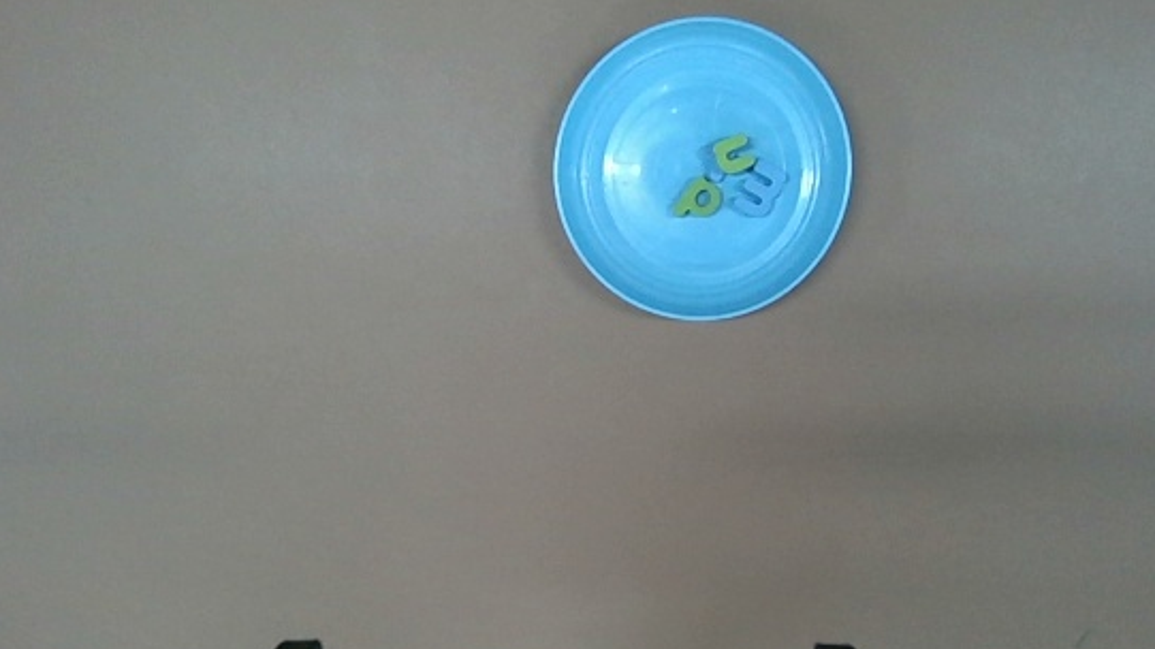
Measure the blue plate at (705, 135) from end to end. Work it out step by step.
Actual size: about 20.0 cm
Opposite edges: (702, 18), (702, 319)
Apparent size = 319 - 18 = 301 px
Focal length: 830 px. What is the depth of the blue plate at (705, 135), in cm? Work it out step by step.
Distance from the camera = focal length * actual size / apparent size = 830 * 20.0 / 301 = 55.1 cm
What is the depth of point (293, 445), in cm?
63.3
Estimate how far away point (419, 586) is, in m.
0.650
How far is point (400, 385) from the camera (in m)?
0.620
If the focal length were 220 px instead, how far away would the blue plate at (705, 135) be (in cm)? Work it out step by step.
Distance from the camera = focal length * actual size / apparent size = 220 * 20.0 / 301 = 14.6 cm
